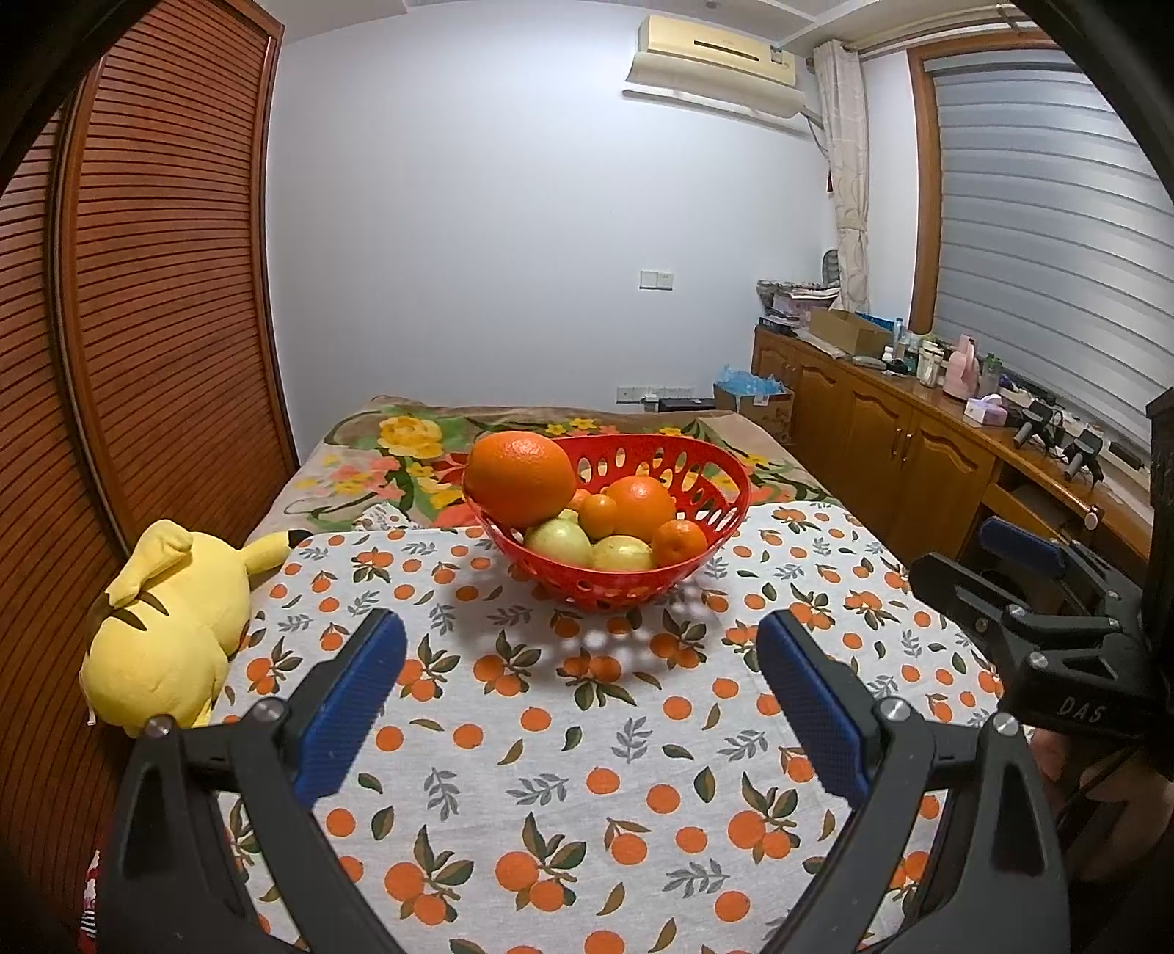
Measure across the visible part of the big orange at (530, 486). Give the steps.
Actual span ~ 8.6 cm
Endpoints: (476, 440), (560, 512)
Span in the image = sqrt((560 - 476)**2 + (512 - 440)**2) = 111 px
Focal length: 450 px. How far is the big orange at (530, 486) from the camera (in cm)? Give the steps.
Distance from the camera = focal length * actual span / span in the image = 450 * 8.6 / 111 = 34.9 cm
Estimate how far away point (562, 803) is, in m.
0.227
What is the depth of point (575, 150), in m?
1.672
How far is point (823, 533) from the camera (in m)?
0.482
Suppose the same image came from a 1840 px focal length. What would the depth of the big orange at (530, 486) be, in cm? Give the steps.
Distance from the camera = focal length * actual span / span in the image = 1840 * 8.6 / 111 = 142.6 cm
